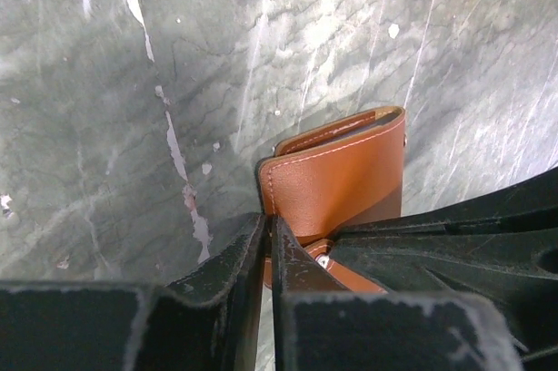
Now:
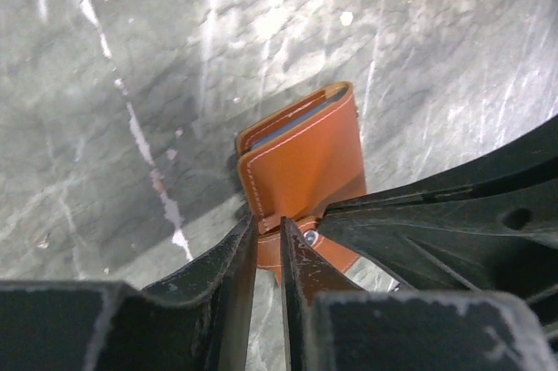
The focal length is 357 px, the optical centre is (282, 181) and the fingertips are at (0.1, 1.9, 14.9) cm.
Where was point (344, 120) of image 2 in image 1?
[390, 143]
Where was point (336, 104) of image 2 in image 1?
[384, 127]
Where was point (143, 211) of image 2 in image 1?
[171, 230]
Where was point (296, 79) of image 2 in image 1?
[338, 92]
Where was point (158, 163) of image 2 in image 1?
[192, 178]
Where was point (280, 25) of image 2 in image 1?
[329, 35]
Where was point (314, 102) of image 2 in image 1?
[361, 122]
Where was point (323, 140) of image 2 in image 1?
[361, 159]
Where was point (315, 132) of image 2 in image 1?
[354, 151]
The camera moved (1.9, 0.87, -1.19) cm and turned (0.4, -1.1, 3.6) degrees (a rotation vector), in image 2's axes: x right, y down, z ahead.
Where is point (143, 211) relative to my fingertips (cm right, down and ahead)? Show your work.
Same point in image 1: (171, 230)
Lens distortion: small
Corrected for the turn = (171, 230) rotated by (-0.4, 1.1, -3.6) degrees = (182, 239)
Disparity in x = 182 - 143 = 39 px
Pixels from centre = 182 - 282 = -100 px
Depth = (focal length · move right - pixels from centre · move ahead) / disparity = (357 · 1.9 - (-100) · (-1.19)) / 39 = (678.3 - 119) / 39 = 559.3 / 39 = 14.3 cm
Right of the camera = (x - centre x) · depth / focal length = (143 - 282) · 14.3 / 357 = -5.6 cm
Down from the camera = (y - centre y) · depth / focal length = (211 - 181) · 14.3 / 357 = 1.2 cm
Offset = (right, down, depth) - fingertips = (-5.6, 1.2, 14.3) - (0.1, 1.9, 14.9) = (-5.7, -0.7, -0.6) cm
Between the fingers? no
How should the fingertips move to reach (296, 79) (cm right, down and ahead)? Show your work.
Same point in image 1: (338, 92)
Lens distortion: small
Corrected for the turn = (338, 92) rotated by (-0.4, 1.1, -3.6) degrees = (339, 91)
Disparity in x = 339 - 296 = 43 px
Pixels from centre = 339 - 282 = 57 px
Depth = (focal length · move right - pixels from centre · move ahead) / disparity = (357 · 1.9 - 57 · (-1.19)) / 43 = (678.3 - (-67.83)) / 43 = 746.13 / 43 = 17.4 cm
Right of the camera = (x - centre x) · depth / focal length = (296 - 282) · 17.4 / 357 = 0.7 cm
Down from the camera = (y - centre y) · depth / focal length = (79 - 181) · 17.4 / 357 = -5.0 cm
Offset = (right, down, depth) - fingertips = (0.7, -5.0, 17.4) - (0.1, 1.9, 14.9) = (0.6, -6.9, 2.5) cm
Between the fingers? no
